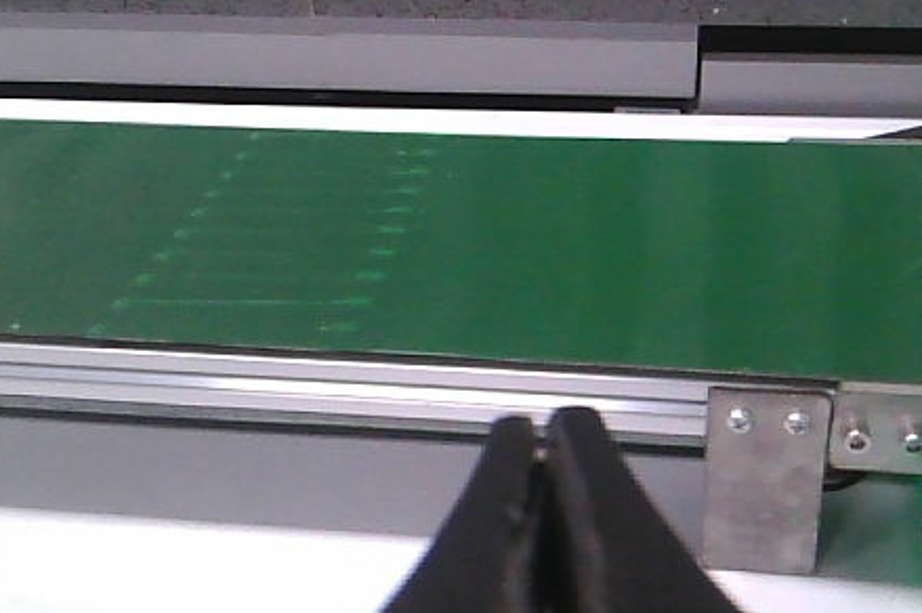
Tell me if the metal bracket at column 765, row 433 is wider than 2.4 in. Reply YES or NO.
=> NO.
